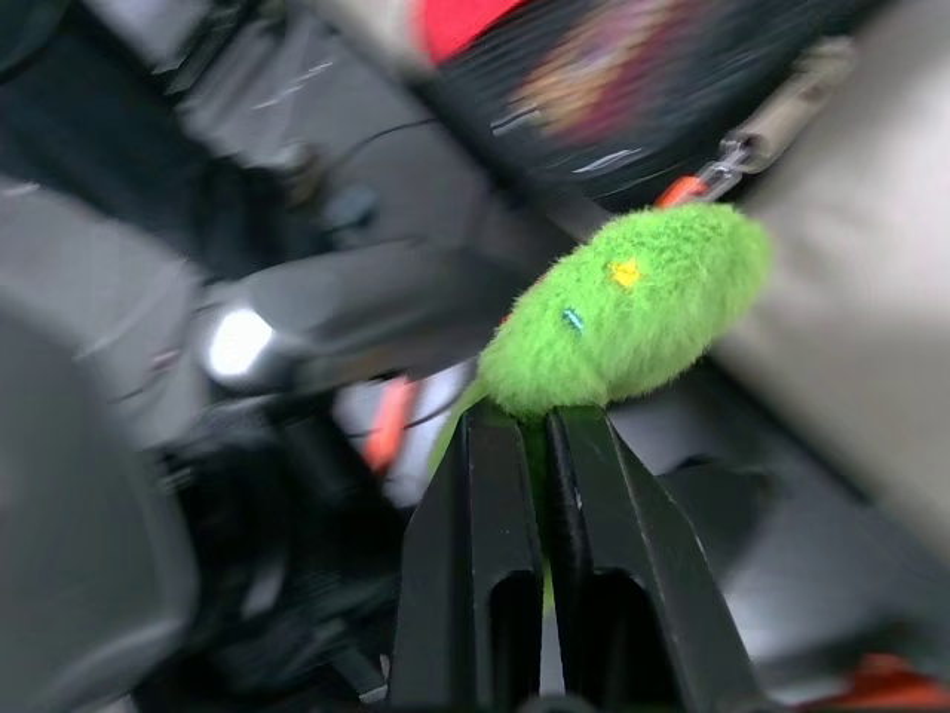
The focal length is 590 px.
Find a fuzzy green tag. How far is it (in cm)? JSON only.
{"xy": [633, 320], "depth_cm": 8.3}
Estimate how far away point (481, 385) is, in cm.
9.1
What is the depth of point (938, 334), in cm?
16.0
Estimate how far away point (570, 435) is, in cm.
7.5
